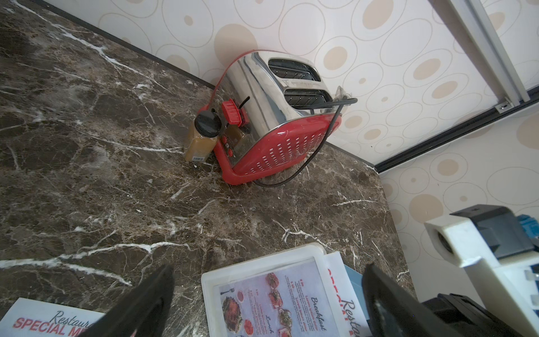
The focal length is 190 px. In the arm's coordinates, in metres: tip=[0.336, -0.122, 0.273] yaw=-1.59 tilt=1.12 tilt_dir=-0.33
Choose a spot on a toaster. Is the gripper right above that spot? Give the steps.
Toaster: at (270, 94)
Going straight down, the gripper lands at: (173, 288)
Gap right in the image: about 0.051 m
Gap up in the image: about 0.247 m
Image right, in the arm's axes = (cos(yaw), sin(yaw)) = (cos(-1.59), sin(-1.59)) = (-0.019, -1.000)
Image up, in the arm's axes = (-sin(yaw), cos(yaw)) = (1.000, -0.019)
Move = gap right * image right + gap up * image up = 0.051 * (-0.019, -1.000) + 0.247 * (1.000, -0.019) = (0.246, -0.056) m
Target = tip + move = (0.336, -0.122) + (0.246, -0.056) = (0.582, -0.178) m
Distance to move = sqrt(0.246^2 + (-0.056)^2) = 0.252 m
Lined up (within 0.02 m)? 0.252 >= 0.02, so no
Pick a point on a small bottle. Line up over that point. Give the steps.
Small bottle: at (205, 128)
Going straight down, the gripper lands at: (173, 288)
Gap right in the image: about -0.022 m, after correcting for the viewing angle (in raw pixels, the point is right of the landing spot)
Gap up in the image: about 0.207 m
Image right, in the arm's axes = (cos(yaw), sin(yaw)) = (cos(-1.59), sin(-1.59)) = (-0.019, -1.000)
Image up, in the arm's axes = (-sin(yaw), cos(yaw)) = (1.000, -0.019)
Move = gap right * image right + gap up * image up = -0.022 * (-0.019, -1.000) + 0.207 * (1.000, -0.019) = (0.207, 0.018) m
Target = tip + move = (0.336, -0.122) + (0.207, 0.018) = (0.543, -0.104) m
Distance to move = sqrt(0.207^2 + 0.018^2) = 0.208 m
Lined up before moving (within 0.02 m)? 0.208 >= 0.02, so no
